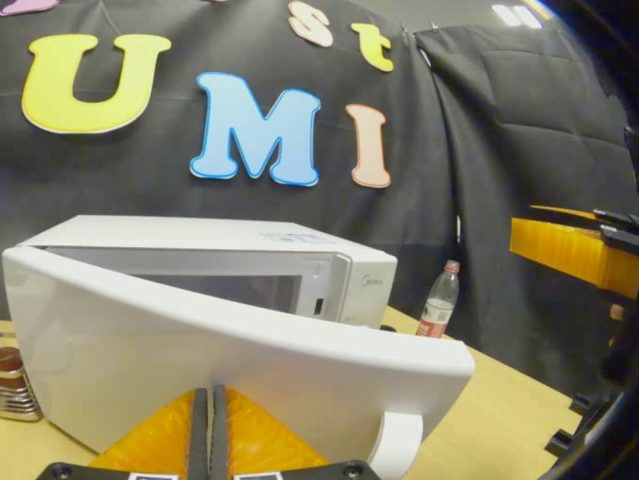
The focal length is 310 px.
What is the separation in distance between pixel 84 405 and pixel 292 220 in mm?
707

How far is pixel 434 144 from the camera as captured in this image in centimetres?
116.5

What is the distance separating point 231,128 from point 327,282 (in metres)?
0.520

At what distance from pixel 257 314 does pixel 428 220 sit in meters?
1.118

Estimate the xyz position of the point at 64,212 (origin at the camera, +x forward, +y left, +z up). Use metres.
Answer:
(0.460, 0.514, 0.075)

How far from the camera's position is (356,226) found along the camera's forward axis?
95.6 cm

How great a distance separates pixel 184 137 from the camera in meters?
0.608

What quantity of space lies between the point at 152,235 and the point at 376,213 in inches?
31.44

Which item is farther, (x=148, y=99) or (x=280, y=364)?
(x=148, y=99)

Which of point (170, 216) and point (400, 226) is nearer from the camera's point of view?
point (170, 216)

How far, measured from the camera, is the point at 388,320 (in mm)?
838

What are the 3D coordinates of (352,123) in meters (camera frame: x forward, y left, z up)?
(0.928, -0.135, 0.422)

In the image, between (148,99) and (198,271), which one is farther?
(148,99)

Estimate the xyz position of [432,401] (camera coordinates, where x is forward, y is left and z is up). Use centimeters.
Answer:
(12.5, -6.5, -8.5)

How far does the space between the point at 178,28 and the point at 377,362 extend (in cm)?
88.4

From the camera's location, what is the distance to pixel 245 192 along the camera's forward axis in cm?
72.6

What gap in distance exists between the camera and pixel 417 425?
119 millimetres

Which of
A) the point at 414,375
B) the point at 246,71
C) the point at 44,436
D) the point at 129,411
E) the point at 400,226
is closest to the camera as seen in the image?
the point at 414,375

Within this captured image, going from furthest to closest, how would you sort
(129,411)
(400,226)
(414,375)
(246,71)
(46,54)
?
(400,226)
(246,71)
(46,54)
(129,411)
(414,375)

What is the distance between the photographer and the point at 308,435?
136 millimetres

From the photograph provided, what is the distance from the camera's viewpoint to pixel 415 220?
1114mm

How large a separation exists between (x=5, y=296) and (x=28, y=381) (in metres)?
0.389

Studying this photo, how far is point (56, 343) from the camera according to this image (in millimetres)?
150
